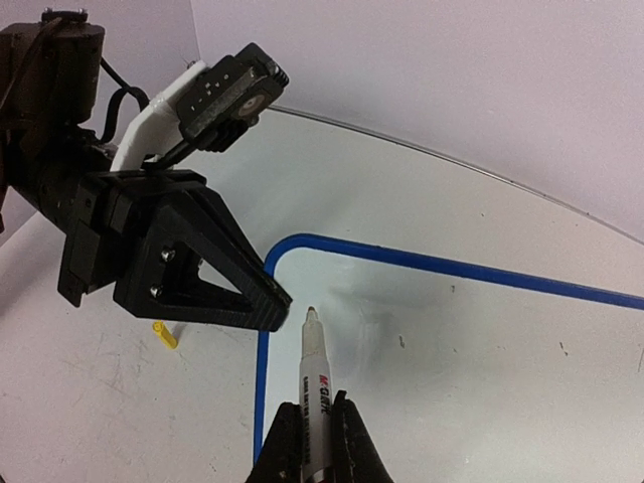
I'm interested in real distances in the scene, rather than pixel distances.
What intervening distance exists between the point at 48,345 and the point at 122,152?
0.33m

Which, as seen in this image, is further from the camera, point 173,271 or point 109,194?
point 173,271

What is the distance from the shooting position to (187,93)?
139 mm

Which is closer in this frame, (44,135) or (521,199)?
(44,135)

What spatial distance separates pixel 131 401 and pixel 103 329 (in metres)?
0.10

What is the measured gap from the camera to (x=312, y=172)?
1.637 ft

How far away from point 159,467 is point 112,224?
24.1 centimetres

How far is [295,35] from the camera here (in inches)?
21.91

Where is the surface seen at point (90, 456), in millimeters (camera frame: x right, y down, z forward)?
(-215, 205, 239)

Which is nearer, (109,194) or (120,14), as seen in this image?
(109,194)

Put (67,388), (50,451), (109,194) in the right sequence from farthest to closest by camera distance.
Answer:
(67,388), (50,451), (109,194)

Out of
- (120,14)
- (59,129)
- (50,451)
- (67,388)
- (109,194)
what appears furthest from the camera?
(120,14)

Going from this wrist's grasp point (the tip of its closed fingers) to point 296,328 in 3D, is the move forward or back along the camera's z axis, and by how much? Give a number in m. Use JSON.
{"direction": "forward", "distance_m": 0.079}

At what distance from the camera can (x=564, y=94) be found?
1.245 ft

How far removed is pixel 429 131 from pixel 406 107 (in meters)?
0.06

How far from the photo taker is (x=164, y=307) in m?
0.16

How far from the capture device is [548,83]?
384mm

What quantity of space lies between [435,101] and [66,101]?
1.702ft

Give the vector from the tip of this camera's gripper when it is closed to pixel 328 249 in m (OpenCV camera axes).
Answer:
(0.004, -0.048, 0.063)

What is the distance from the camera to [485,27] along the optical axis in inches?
15.15

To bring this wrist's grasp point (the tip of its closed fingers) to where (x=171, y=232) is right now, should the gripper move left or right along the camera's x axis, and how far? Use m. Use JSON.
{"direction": "left", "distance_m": 0.067}

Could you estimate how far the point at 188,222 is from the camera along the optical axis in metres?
0.15

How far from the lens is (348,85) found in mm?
577

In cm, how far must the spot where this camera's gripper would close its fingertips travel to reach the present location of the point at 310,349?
2.4

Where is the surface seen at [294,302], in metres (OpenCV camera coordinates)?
(-0.010, 0.030, 0.168)

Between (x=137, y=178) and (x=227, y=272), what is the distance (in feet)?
0.20

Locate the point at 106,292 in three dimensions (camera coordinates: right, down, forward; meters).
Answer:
(-0.253, 0.061, 0.364)
